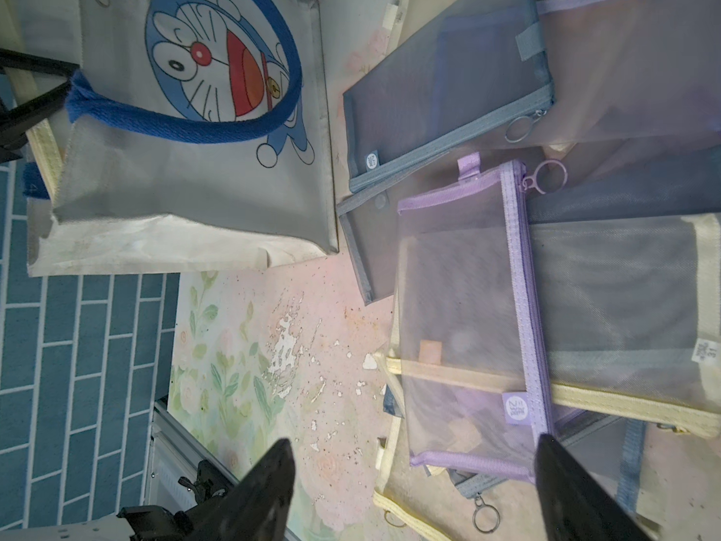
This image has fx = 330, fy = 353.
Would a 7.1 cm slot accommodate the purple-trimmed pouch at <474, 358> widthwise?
No
